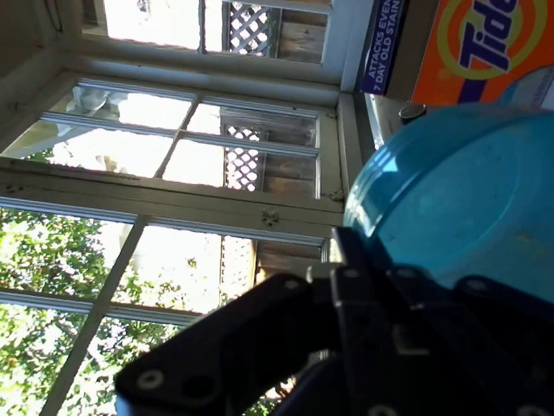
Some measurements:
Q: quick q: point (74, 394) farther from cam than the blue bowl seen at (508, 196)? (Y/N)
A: Y
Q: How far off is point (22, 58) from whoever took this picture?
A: That's 128.3 centimeters.
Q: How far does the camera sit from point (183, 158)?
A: Its depth is about 114.3 centimeters.
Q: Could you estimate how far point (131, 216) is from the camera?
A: It's about 91.8 centimeters away.
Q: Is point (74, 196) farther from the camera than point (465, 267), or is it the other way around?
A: Farther: point (74, 196)
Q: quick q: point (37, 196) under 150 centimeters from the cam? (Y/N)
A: Y
